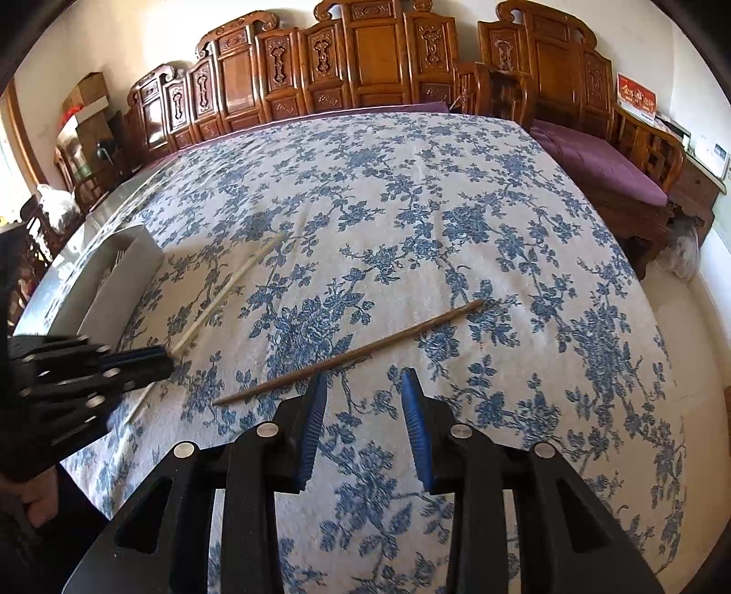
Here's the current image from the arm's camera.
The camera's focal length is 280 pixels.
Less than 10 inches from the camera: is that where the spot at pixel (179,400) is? yep
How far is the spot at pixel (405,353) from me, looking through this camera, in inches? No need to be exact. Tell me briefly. Depth: 7 inches.
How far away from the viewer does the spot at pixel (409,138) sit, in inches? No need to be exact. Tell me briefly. I'd estimate 16 inches.
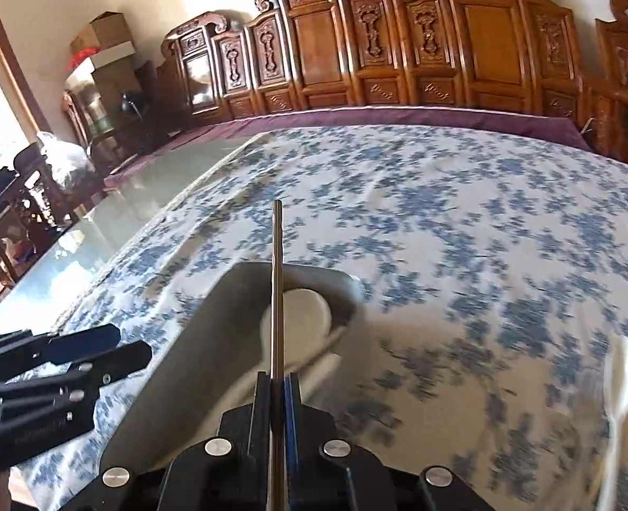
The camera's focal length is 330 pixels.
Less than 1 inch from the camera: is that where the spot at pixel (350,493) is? nope
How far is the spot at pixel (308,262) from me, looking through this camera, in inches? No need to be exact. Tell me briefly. Depth: 13 inches.
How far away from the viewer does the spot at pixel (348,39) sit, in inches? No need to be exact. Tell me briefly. I'd estimate 44 inches.
